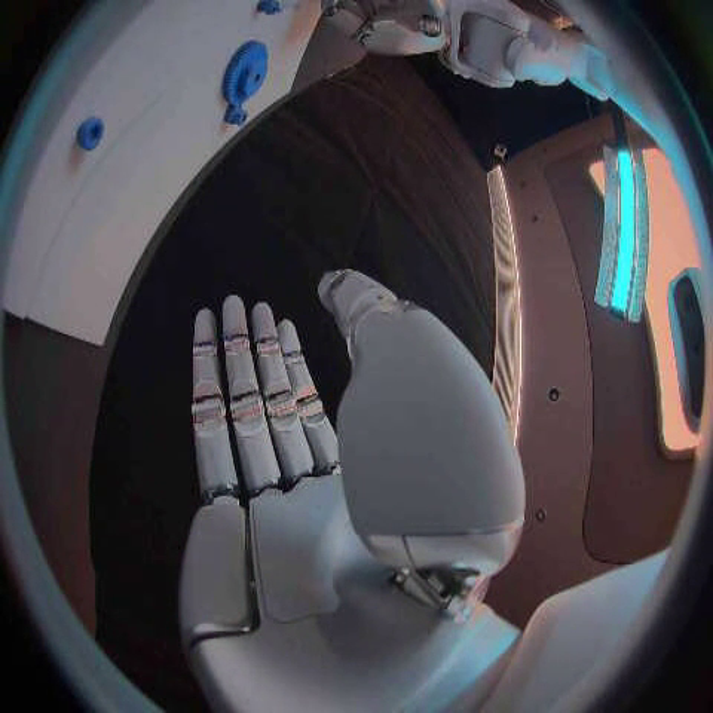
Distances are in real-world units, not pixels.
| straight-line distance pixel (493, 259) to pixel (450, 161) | 0.77m. |
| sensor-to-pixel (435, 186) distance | 1.06m. |
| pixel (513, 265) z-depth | 1.33m. |
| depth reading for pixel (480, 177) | 1.55m. |
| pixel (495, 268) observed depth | 1.43m. |
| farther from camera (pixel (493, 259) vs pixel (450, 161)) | Pixel (493, 259). |
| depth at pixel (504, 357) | 1.26m. |
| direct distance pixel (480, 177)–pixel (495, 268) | 0.92m. |
